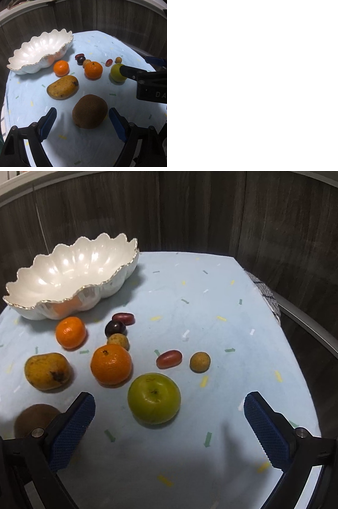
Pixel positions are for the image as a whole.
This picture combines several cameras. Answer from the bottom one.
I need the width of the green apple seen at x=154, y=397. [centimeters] Looks like 4.6 cm.
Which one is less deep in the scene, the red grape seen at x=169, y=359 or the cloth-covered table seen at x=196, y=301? The red grape is nearer.
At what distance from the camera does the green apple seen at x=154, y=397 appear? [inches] Maybe 5.7 in.
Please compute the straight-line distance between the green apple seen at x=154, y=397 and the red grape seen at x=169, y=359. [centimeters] That's roughly 6.8 cm.
